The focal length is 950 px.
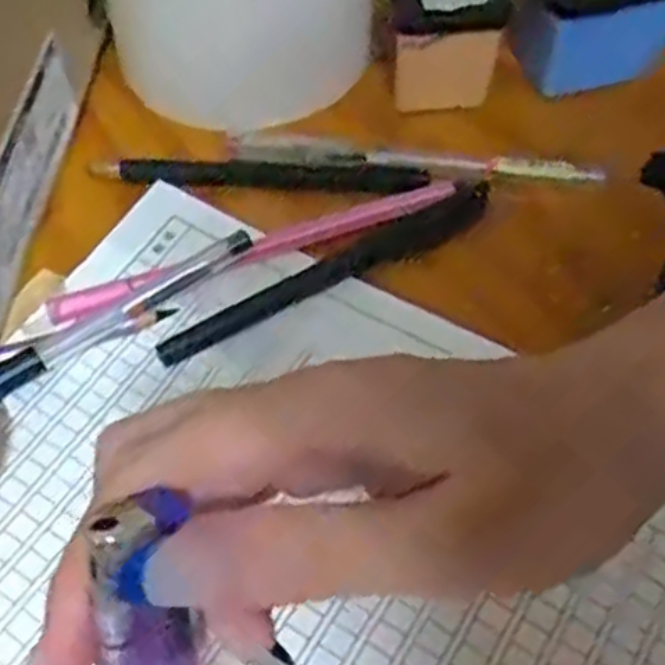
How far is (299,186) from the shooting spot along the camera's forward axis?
369mm

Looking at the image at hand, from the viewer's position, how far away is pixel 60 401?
31.3 cm

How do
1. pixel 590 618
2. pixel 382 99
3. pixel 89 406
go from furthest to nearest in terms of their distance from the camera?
pixel 382 99
pixel 89 406
pixel 590 618

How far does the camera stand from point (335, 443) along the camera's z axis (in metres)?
0.175

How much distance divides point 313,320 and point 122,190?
0.097 meters

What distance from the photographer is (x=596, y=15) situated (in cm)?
37.4

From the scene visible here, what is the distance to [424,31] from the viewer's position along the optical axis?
0.369 meters

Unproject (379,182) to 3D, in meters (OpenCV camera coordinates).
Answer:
(0.018, -0.057, 0.366)

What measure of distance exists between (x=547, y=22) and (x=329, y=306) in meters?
0.147

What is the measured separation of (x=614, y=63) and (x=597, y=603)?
0.718 ft

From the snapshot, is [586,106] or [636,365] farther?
[586,106]

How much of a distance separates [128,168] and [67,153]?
0.028 metres

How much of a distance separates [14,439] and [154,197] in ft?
0.361

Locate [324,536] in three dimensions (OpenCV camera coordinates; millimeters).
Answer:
(-2, 36, 169)

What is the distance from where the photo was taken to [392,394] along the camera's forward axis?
0.179 m

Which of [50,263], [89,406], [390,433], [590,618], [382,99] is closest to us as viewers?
[390,433]

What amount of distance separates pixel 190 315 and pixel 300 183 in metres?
0.073

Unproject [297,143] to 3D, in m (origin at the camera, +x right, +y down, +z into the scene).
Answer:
(-0.014, -0.073, 0.369)

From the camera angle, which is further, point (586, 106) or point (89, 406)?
point (586, 106)

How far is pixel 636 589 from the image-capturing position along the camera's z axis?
280 millimetres

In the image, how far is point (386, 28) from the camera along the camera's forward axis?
1.226 feet

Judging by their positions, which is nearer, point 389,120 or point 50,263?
point 50,263

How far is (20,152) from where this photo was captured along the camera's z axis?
333 millimetres
